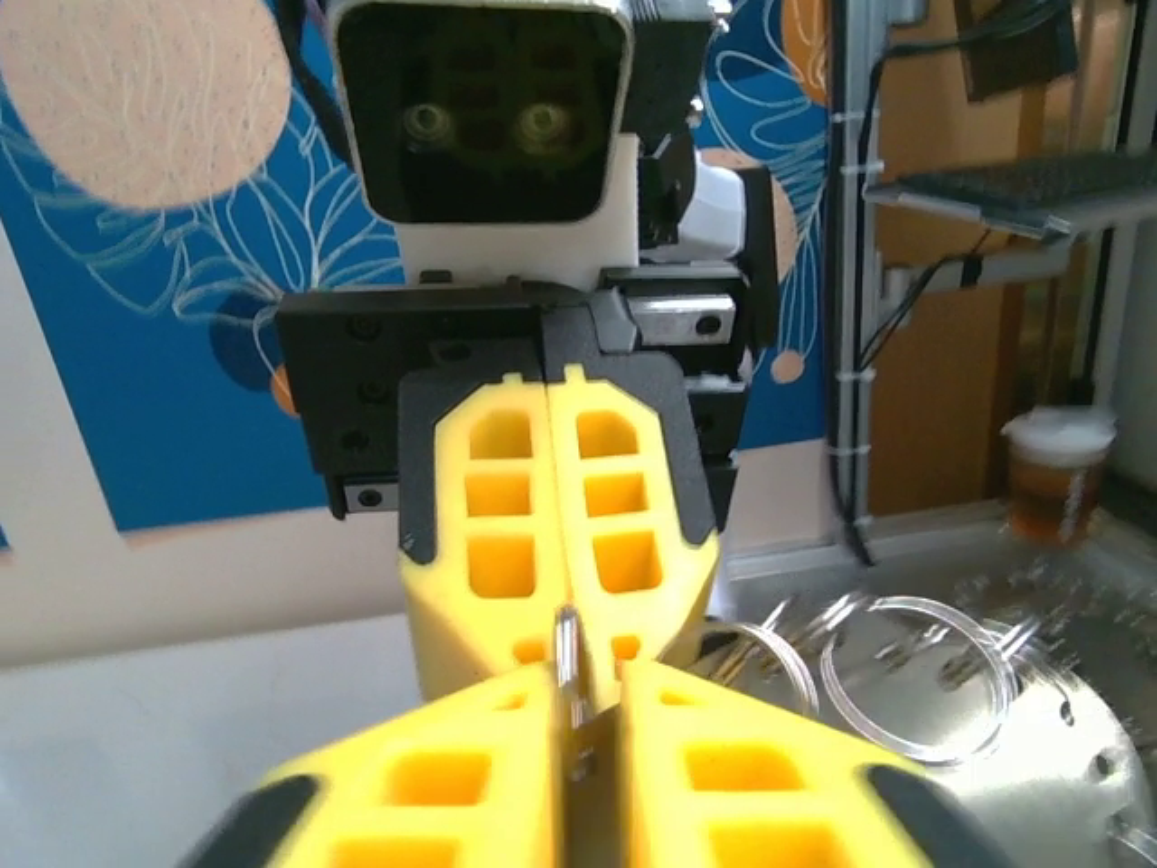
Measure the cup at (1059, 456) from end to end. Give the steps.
Real size ≈ 15.0 cm
Opposite edges: (1059, 407), (1059, 547)
Apparent size = 547 - 407 = 140 px
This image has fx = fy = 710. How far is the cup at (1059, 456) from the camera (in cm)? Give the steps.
Distance = focal length · real size / apparent size = 710 · 15.0 / 140 = 76.1 cm
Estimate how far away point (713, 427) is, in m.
0.172
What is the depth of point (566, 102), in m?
0.115
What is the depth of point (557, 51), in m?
0.107
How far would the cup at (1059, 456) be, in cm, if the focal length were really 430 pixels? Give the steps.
Distance = focal length · real size / apparent size = 430 · 15.0 / 140 = 46.1 cm
